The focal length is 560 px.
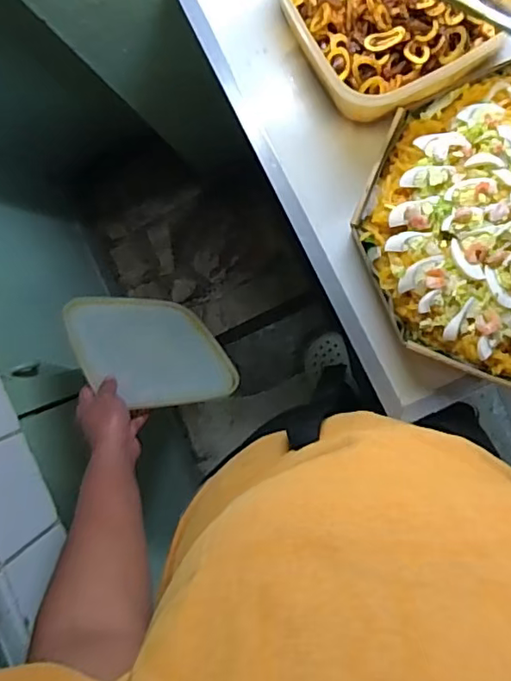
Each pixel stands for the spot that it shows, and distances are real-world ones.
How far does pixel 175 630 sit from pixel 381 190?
43.1 cm

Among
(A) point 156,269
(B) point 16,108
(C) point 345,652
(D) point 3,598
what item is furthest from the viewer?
(A) point 156,269

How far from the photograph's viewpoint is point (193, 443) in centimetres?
141.5

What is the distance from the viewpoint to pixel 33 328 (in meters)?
1.159

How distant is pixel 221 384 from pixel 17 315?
0.556 m

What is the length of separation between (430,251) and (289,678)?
0.401 metres

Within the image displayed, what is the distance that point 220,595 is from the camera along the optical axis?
10.10 inches

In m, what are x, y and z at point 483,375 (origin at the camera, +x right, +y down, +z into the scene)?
(0.223, 0.031, 0.548)

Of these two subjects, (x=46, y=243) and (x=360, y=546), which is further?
(x=46, y=243)

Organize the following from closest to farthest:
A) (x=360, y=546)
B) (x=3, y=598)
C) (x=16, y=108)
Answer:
(x=360, y=546)
(x=3, y=598)
(x=16, y=108)

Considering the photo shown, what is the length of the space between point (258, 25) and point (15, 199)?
2.535ft

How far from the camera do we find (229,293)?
4.414 feet

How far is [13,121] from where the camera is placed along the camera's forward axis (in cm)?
109.0

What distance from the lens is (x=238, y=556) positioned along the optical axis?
0.268 m

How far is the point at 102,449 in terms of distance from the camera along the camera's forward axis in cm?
59.5

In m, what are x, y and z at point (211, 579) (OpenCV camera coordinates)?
(-0.019, 0.103, 0.264)

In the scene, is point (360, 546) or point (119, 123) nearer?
point (360, 546)

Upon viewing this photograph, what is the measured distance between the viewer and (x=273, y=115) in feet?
1.928

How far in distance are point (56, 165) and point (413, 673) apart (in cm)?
121.5

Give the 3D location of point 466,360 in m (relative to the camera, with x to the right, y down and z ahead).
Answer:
(0.207, 0.017, 0.547)

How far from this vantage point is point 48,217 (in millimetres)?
1225

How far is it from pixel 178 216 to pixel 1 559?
0.895 m

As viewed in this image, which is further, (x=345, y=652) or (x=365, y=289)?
(x=365, y=289)
